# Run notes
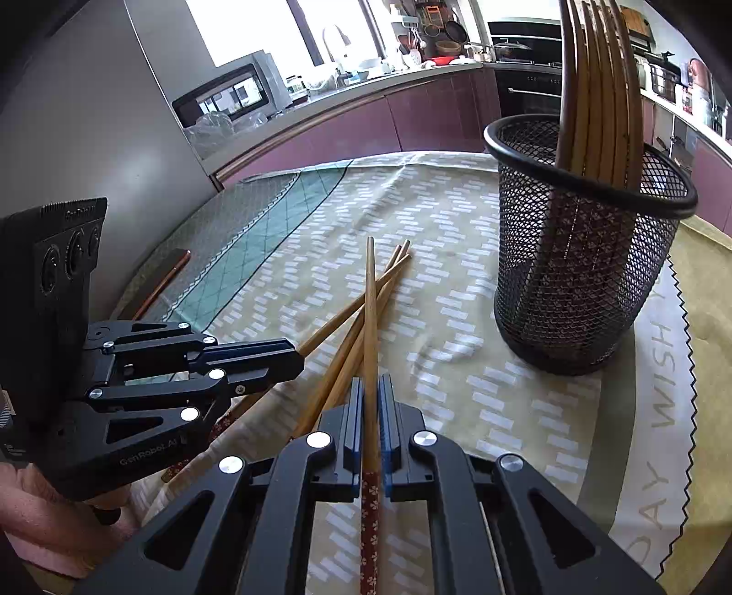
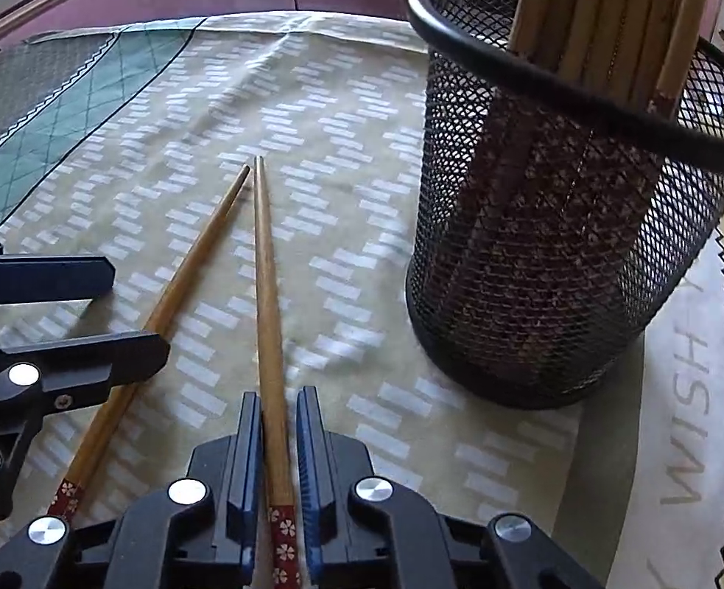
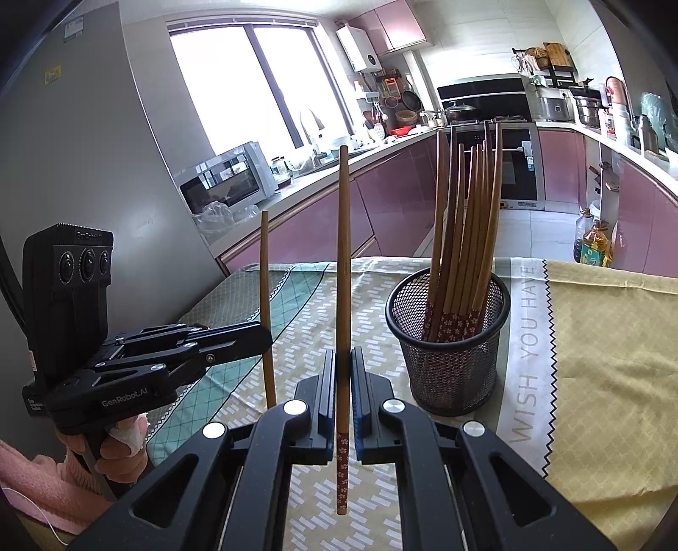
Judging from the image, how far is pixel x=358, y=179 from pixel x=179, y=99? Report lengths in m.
Approximately 1.081 metres.

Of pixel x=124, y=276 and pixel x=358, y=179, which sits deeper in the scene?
Pixel x=358, y=179 is the farther one.

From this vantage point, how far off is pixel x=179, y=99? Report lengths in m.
Around 0.869 metres.

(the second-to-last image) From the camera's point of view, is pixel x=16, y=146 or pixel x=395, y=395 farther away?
Looks like pixel x=16, y=146.

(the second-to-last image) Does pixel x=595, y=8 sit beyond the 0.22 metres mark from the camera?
nope

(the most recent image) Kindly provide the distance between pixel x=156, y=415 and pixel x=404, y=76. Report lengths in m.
About 3.196 metres.

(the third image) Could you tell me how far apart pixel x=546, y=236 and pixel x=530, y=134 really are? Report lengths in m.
~0.849 metres

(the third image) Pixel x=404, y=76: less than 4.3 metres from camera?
yep

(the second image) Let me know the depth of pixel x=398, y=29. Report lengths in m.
About 0.251 metres from the camera.

